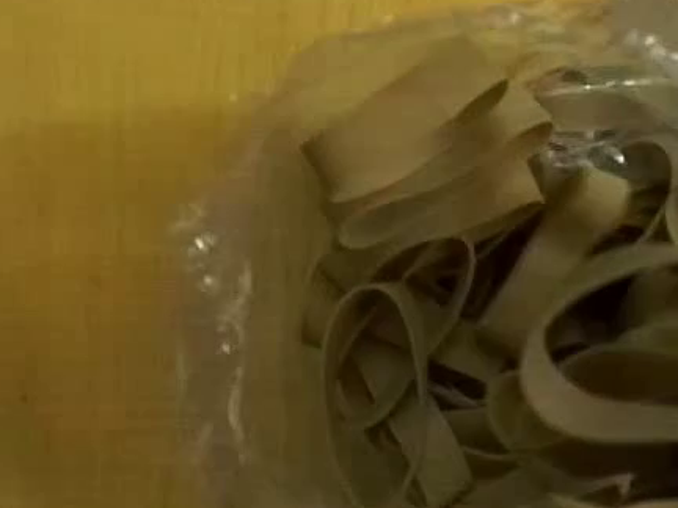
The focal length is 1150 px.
How far from the camera would you say the spot at (145, 488) is? Answer in millimetres.
Answer: 438 mm
What's the camera depth reading for the spot at (140, 306)? Answer in millimetres.
Answer: 416 mm
Between the spot at (116, 395) and the spot at (145, 488), what's the distance? Answer in millimetres.
Answer: 38 mm
How far is the spot at (52, 364) from the spot at (123, 19)? Answer in millimetres.
Answer: 123 mm
If I'm looking through this camera, how far away is the spot at (52, 364)? Answer in millimetres.
Answer: 426 mm
how far between the spot at (251, 3) and the spot at (140, 306)
Answer in millimetres.
Answer: 111 mm
